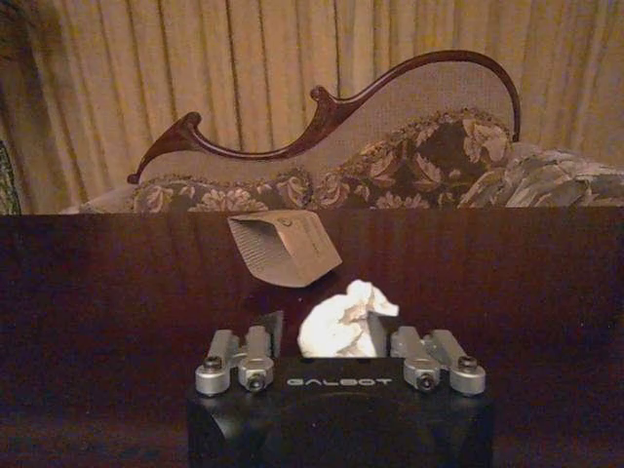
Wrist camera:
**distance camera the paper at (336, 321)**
~0.7 ft.

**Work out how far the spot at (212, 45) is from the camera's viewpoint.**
~6.6 ft.

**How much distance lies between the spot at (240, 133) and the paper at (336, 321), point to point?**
~7.0 ft.

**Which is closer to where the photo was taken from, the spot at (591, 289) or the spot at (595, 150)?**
The spot at (591, 289).

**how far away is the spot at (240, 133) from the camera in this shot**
~7.2 ft.

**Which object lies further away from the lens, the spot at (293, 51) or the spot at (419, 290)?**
The spot at (293, 51).

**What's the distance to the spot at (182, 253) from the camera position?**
~1.3 ft.

